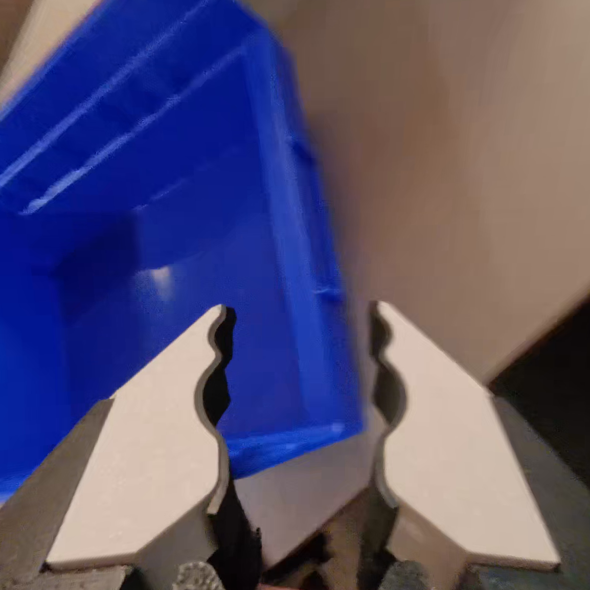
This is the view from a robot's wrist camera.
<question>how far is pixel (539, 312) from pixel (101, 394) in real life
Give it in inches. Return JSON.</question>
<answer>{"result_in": 12}</answer>
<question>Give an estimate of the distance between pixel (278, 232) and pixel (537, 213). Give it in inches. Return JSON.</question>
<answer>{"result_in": 5}</answer>
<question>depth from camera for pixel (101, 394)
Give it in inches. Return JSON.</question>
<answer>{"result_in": 13}</answer>
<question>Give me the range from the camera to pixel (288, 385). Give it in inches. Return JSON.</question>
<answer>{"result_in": 9}</answer>
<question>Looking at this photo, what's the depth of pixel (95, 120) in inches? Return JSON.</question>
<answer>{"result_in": 10}</answer>
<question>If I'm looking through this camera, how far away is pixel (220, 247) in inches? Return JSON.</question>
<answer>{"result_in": 11}</answer>
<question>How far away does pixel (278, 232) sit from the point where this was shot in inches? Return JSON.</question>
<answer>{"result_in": 7}</answer>
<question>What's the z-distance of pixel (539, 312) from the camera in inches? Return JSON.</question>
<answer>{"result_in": 7}</answer>
